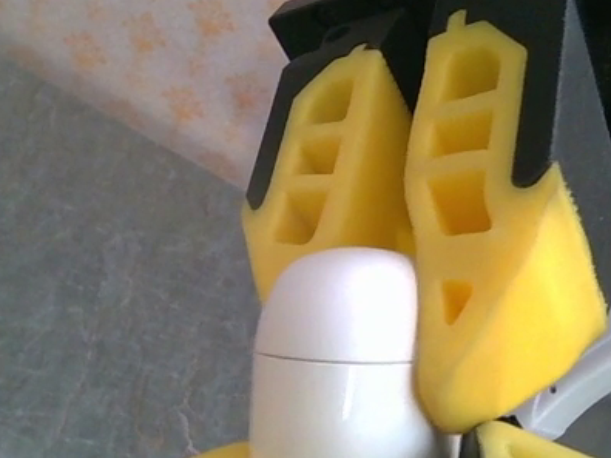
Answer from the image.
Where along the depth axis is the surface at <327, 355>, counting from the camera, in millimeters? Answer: Close to 76 mm.
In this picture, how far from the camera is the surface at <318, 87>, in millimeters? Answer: It's 122 mm away.
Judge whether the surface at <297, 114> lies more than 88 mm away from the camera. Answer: Yes
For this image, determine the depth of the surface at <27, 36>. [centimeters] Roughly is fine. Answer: Looks like 81 cm.
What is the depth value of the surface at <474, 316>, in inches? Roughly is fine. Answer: Estimated at 3 in.
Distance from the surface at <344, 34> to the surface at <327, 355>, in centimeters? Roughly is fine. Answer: About 9 cm, straight-line.
